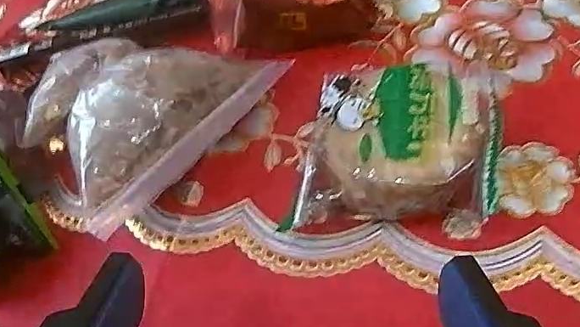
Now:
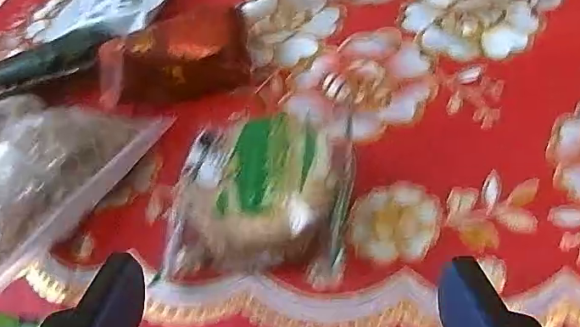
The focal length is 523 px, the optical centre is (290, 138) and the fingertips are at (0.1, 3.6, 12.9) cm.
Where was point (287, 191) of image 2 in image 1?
[436, 137]
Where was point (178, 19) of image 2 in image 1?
out of view
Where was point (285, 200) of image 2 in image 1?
[434, 146]
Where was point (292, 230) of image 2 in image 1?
[444, 175]
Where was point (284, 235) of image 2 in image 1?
[435, 181]
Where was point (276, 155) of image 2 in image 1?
[422, 100]
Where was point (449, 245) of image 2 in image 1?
out of view
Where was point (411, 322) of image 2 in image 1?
[551, 278]
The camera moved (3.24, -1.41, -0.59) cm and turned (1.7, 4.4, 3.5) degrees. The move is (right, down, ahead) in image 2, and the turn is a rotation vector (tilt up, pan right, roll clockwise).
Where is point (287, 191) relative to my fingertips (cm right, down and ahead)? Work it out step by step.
Match in image 1: (436, 137)
Lens distortion: small
With the camera's turn undone = (436, 137) rotated by (-1.7, -4.4, -3.5) degrees = (394, 145)
Shift in x = 394 - 287 = 107 px
Pixels from centre = 394 - 290 = 104 px
Depth = (focal length · move right - pixels from centre · move ahead) / shift = (523 · 3.24 - 104 · (-0.59)) / 107 = (1694.52 - (-61.36)) / 107 = 1755.88 / 107 = 16.4 cm
Right of the camera = (x - centre x) · depth / focal length = (287 - 290) · 16.4 / 523 = -0.1 cm
Down from the camera = (y - centre y) · depth / focal length = (191 - 138) · 16.4 / 523 = 1.7 cm
From the fingertips = (right, down, depth) - fingertips = (-0.1, 1.7, 16.4) - (0.1, 3.6, 12.9) = (-0.2, -1.9, 3.5) cm
Between the fingers? no
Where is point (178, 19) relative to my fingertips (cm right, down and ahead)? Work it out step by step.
Match in image 1: out of view, so can't triangulate
Estimated depth ≈ 22.4 cm
Right of the camera ≈ -4.9 cm
Down from the camera ≈ -5.3 cm
From the fingertips = (right, down, depth) - fingertips = (-4.9, -5.3, 22.4) - (0.1, 3.6, 12.9) = (-5.0, -8.9, 9.5) cm
Between the fingers? no
